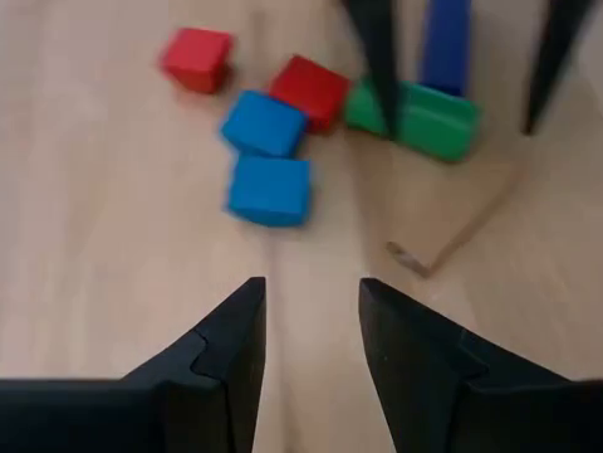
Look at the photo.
Depth reading at the surface at [200, 301]?
A. 7.8 inches
B. 4.8 inches
A.
Which object, the surface at [498, 78] or the surface at [117, 316], has more distance to the camera?
A. the surface at [498, 78]
B. the surface at [117, 316]
A.
Where along the depth axis is the surface at [373, 415], counting from the camera?
A. 4.3 inches
B. 7.1 inches
B.
Say how far the surface at [156, 127] is from the surface at [117, 316].
A. 2.6 inches
B. 4.3 inches
C. 0.9 inches
D. 1.6 inches
B.
Length of the straight line joining the surface at [373, 415] and the surface at [498, 78]?
A. 5.5 inches
B. 7.7 inches
C. 3.9 inches
B.
Distance from camera: which is greater, the surface at [367, 50] or the surface at [156, 127]?
A. the surface at [367, 50]
B. the surface at [156, 127]
B.
Depth reading at the surface at [29, 341]?
A. 13.0 inches
B. 4.3 inches
C. 7.5 inches
C.
